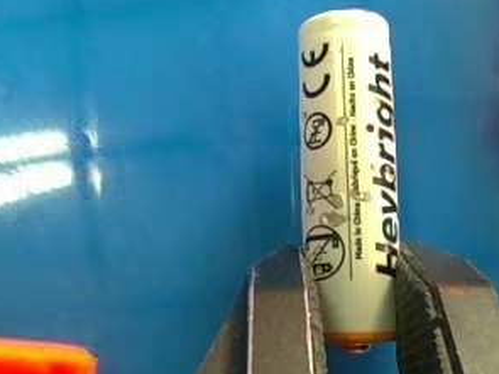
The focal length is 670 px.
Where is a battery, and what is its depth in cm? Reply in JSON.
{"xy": [349, 166], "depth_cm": 9.7}
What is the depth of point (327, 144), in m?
0.10
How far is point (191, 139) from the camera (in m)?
0.12
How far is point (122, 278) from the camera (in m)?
0.12
